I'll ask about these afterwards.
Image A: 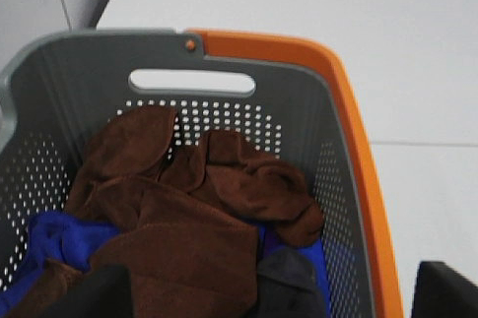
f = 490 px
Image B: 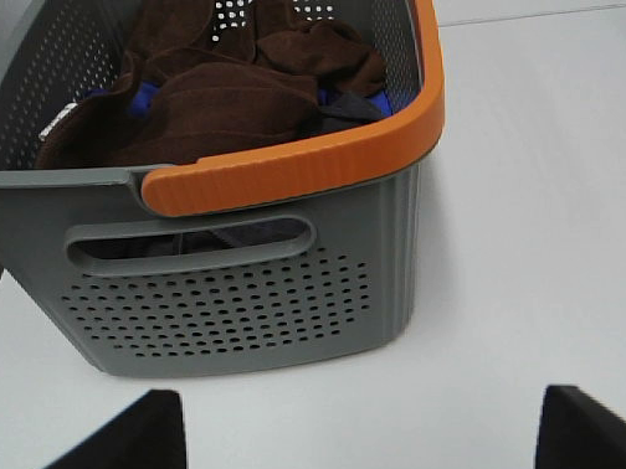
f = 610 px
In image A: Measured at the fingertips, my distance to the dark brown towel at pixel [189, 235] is 25.3cm.
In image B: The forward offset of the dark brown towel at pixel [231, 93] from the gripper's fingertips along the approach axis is 32.4cm.
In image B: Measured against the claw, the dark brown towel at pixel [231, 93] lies left.
